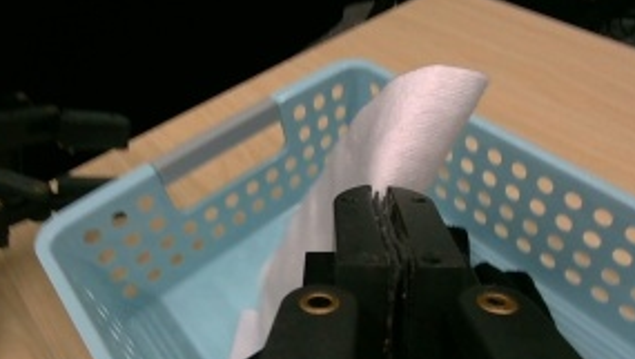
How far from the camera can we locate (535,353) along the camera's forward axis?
5.8 centimetres

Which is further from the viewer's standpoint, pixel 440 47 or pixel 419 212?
pixel 440 47

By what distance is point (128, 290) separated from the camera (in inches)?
10.78

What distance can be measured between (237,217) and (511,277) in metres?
0.163

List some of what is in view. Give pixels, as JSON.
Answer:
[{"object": "white cloth", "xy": [411, 117]}]

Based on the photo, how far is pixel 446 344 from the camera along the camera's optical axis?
0.077m

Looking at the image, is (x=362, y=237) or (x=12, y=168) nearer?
(x=362, y=237)

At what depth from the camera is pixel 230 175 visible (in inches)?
14.65

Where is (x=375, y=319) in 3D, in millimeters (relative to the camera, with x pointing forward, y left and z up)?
(80, -10, -23)

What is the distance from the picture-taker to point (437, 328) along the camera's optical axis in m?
0.077

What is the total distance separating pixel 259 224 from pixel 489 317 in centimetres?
25.9

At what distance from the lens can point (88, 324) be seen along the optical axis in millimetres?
190

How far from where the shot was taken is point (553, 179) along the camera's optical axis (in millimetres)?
230

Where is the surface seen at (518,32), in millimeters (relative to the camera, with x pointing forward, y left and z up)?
(467, -195, 143)

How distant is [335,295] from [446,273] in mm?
18

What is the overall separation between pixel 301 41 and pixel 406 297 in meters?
1.391

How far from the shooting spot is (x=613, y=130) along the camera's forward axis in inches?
14.05

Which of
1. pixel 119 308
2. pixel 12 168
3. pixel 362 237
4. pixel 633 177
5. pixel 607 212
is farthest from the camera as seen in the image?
pixel 633 177
